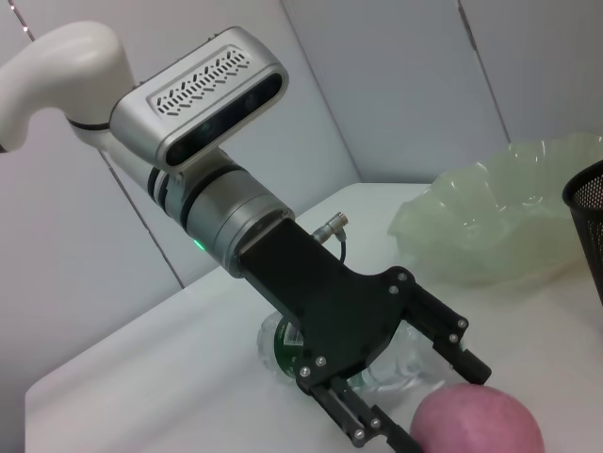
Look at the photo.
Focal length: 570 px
Tell me how far into the scene the surface at (380, 330) sits, measured from the camera. Give it in centimetres. Answer in JSON.
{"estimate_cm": 30.5}

Which is the more faraway one, the surface at (534, 176) or the surface at (528, 403)? Answer in JSON.
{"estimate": "surface at (534, 176)"}

How far are the surface at (295, 232) and the surface at (234, 241) from each other? Give it in centimetres. Answer in JSON.
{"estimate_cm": 3.7}

how far away is the surface at (295, 232) from the camera in this shot
Give it in centimetres. Answer in JSON.
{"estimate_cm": 34.4}

Can you tell how far the surface at (234, 241) is from the camera? Give it in centimetres. Answer in JSON.
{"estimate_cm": 34.1}

